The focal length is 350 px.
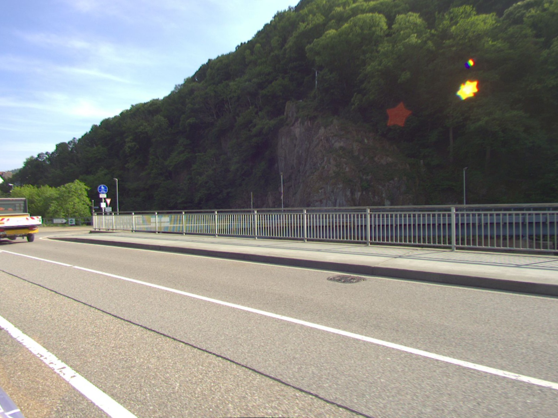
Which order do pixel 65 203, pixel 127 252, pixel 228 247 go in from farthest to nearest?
pixel 65 203
pixel 127 252
pixel 228 247

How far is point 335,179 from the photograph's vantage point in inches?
2593

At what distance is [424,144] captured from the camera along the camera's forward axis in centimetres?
6819

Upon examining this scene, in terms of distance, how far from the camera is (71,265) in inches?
384

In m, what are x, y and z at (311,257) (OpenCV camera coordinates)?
(0.84, 1.22, 9.05)

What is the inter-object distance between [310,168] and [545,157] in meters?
41.3

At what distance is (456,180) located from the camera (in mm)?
64162

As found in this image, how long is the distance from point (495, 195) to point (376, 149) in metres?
21.4

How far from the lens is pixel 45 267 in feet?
31.2

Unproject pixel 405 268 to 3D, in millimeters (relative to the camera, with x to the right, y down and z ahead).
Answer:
(2626, 1209, 7404)

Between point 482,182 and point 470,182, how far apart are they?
1762 millimetres

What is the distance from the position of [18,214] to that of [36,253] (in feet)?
19.8

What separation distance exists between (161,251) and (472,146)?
59.4 metres

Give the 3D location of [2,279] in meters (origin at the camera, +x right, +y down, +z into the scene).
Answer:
(-6.51, 1.61, 7.87)

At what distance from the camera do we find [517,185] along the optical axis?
59763 millimetres

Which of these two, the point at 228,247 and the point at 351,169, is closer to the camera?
the point at 228,247

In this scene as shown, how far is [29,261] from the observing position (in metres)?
11.0

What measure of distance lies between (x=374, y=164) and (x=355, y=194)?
7.40 meters

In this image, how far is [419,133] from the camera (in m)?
70.2

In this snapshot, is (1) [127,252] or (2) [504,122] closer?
(1) [127,252]

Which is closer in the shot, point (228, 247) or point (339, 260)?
point (339, 260)

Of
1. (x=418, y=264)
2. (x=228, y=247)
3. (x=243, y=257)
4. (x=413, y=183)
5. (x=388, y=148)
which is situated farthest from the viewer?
(x=388, y=148)

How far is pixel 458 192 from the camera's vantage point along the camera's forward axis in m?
62.2
